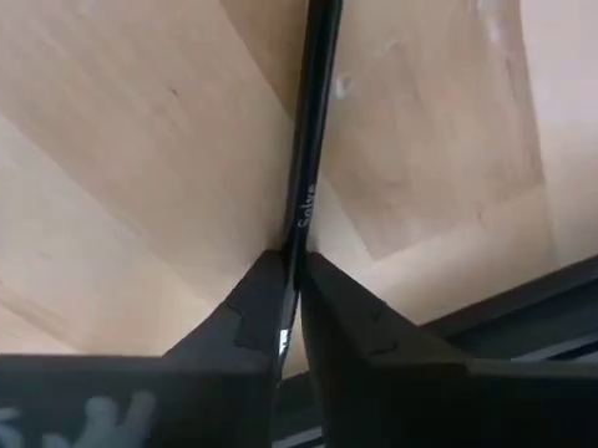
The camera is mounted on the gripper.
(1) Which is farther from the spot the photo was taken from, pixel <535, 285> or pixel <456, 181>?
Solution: pixel <535, 285>
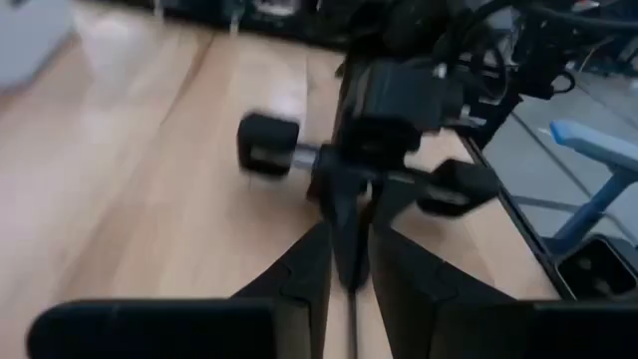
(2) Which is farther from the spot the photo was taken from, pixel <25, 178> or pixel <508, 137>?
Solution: pixel <508, 137>
